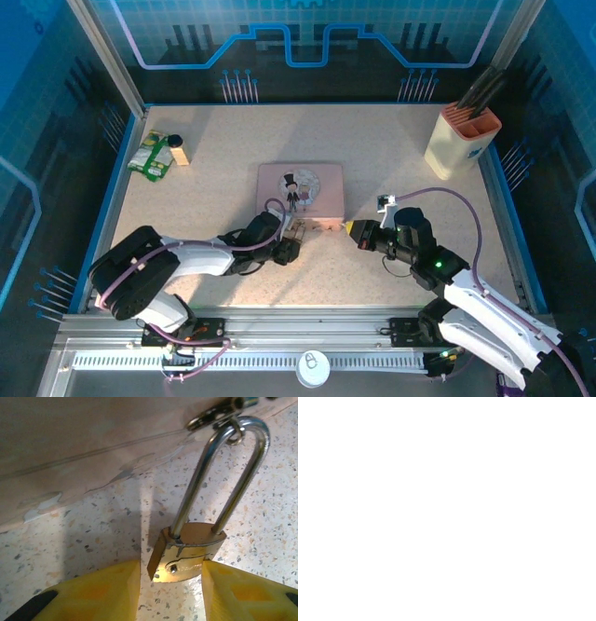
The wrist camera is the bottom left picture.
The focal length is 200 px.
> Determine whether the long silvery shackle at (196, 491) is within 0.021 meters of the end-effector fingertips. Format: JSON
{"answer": false}
